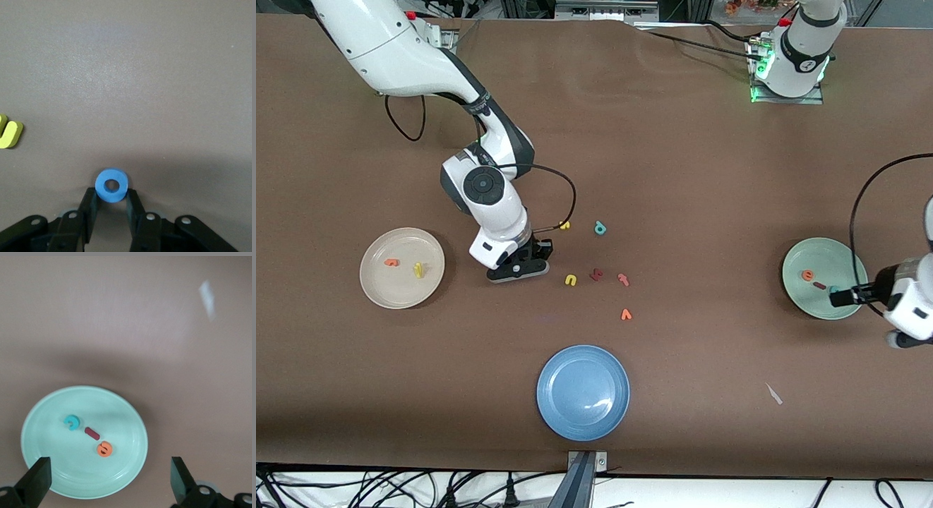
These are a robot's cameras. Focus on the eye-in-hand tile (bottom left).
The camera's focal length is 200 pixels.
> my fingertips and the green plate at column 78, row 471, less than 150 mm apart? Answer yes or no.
no
